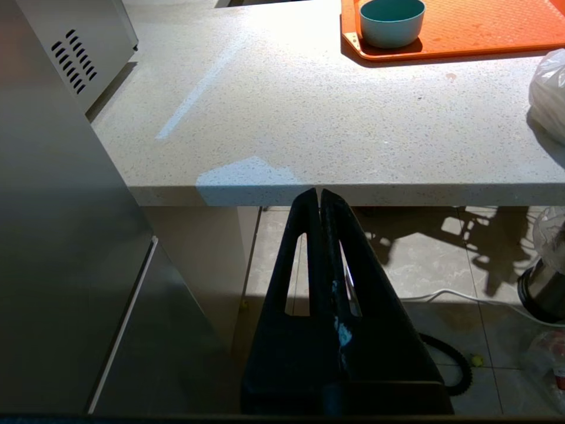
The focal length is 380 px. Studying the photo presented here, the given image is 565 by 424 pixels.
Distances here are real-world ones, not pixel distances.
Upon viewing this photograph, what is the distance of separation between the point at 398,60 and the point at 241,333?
2.903 feet

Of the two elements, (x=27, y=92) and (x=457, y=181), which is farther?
(x=457, y=181)

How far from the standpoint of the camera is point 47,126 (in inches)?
12.24

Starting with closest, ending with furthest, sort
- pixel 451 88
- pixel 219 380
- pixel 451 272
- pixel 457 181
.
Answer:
pixel 457 181, pixel 451 88, pixel 219 380, pixel 451 272

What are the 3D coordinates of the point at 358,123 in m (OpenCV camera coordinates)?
(0.108, -0.123, 0.535)

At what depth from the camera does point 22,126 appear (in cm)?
28.4

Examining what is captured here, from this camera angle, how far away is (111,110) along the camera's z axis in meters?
0.64

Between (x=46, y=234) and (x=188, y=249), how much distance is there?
0.48 meters

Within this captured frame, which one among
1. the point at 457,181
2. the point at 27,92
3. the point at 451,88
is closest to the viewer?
the point at 27,92

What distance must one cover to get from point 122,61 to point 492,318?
3.862 ft

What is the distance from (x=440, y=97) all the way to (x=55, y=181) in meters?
0.50

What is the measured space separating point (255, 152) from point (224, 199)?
0.08 metres

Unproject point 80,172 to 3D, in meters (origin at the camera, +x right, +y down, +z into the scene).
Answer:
(-0.184, -0.036, 0.349)

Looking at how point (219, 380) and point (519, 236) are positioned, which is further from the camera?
point (519, 236)

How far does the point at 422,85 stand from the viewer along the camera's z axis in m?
0.58

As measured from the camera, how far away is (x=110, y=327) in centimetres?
38.9

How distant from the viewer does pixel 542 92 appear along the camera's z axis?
455mm

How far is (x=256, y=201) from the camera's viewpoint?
1.610ft

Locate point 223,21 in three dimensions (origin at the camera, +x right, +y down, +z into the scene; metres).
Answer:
(-0.128, -0.415, 0.834)

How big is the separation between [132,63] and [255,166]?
42.6cm

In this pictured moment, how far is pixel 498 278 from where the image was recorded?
1205 mm

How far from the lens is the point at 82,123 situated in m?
0.35
